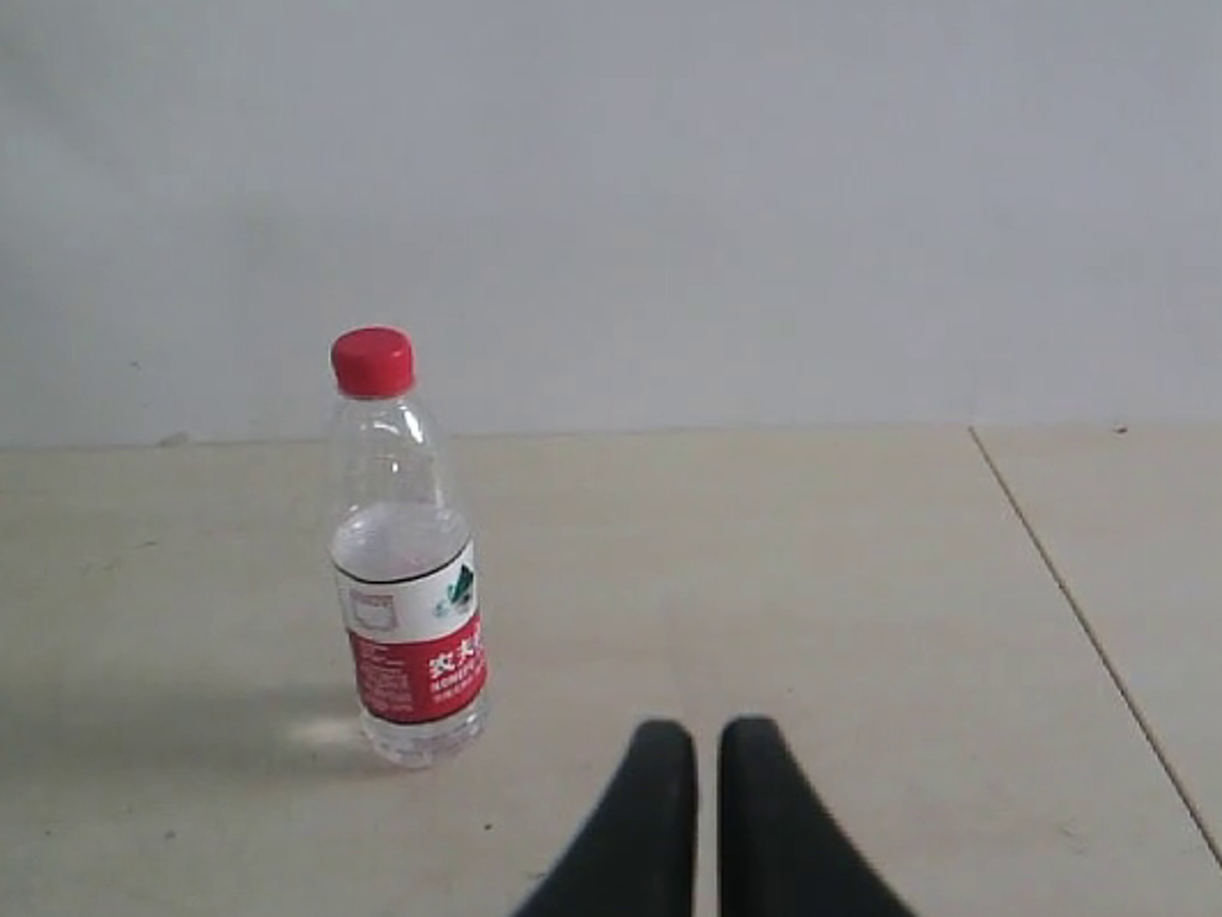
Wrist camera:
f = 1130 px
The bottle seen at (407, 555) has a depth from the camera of 0.516 m.
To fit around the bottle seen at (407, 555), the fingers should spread 0.063 m.
